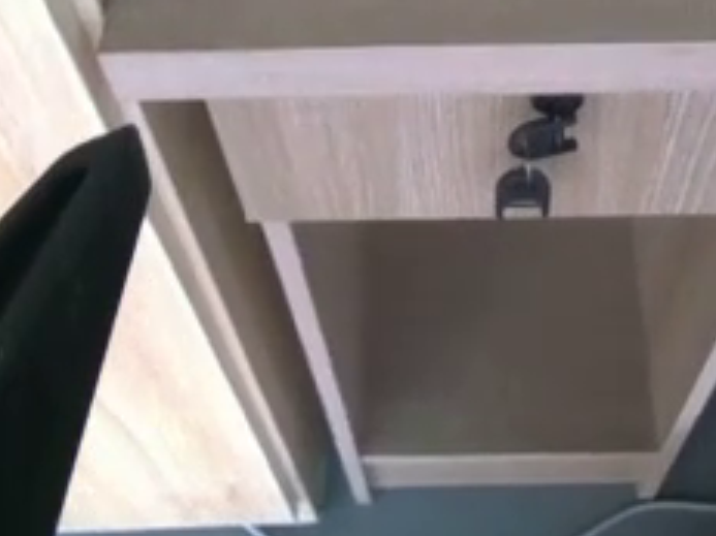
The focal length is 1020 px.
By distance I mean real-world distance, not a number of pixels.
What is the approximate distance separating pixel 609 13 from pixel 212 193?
250 millimetres

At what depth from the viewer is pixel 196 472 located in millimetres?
859

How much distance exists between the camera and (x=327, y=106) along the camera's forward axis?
1.394ft

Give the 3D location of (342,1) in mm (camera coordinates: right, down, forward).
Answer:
(-5, -101, 383)

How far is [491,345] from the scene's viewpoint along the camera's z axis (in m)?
0.96

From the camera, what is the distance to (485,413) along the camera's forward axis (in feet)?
3.06

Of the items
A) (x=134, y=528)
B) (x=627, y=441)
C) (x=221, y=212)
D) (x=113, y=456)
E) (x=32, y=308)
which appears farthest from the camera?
(x=134, y=528)

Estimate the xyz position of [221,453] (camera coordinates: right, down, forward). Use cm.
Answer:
(-10.4, 14.5, 81.6)

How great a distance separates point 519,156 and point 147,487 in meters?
0.60

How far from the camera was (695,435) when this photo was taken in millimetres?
1013

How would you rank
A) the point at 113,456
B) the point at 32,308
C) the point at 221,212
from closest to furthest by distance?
1. the point at 32,308
2. the point at 221,212
3. the point at 113,456

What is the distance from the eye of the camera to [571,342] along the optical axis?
3.132 feet

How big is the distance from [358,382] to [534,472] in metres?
0.19

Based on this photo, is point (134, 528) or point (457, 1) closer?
point (457, 1)

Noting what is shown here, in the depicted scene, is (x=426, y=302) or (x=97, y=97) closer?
(x=97, y=97)

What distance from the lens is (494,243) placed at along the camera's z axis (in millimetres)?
1015

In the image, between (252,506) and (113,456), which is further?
(252,506)

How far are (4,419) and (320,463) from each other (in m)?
0.89

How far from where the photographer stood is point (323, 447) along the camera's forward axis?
97.4cm

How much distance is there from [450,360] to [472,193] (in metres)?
0.49

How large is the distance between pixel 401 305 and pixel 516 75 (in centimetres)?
61.1

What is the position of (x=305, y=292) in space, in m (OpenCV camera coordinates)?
(-0.030, 0.015, 0.611)

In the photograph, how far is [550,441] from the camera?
3.008 ft
